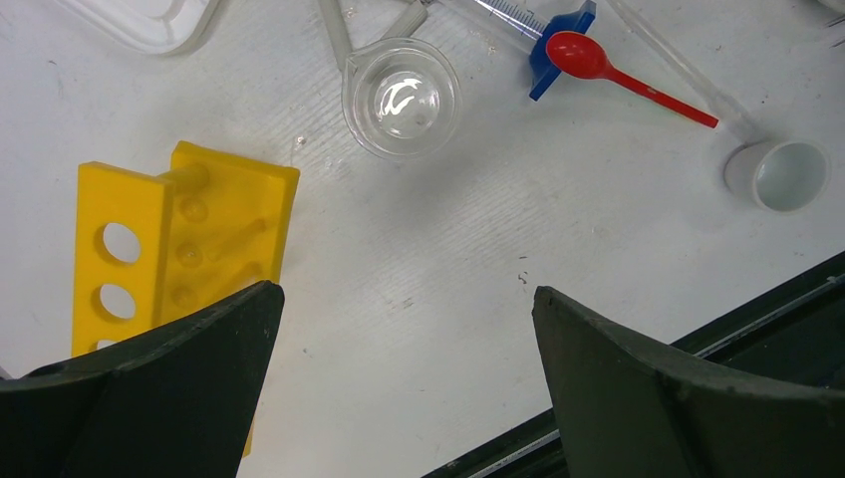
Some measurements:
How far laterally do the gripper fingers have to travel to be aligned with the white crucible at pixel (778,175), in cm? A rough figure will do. 23 centimeters to the right.
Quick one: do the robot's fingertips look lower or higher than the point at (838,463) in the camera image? Higher.
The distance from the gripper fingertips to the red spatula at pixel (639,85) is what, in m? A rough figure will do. 0.19 meters.
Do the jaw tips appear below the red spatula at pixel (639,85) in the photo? Yes.
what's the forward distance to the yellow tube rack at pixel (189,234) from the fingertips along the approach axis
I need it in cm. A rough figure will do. 10 centimeters.
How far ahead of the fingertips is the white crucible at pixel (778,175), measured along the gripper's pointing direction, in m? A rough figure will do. 0.13 meters.
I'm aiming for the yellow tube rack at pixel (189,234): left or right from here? Left.
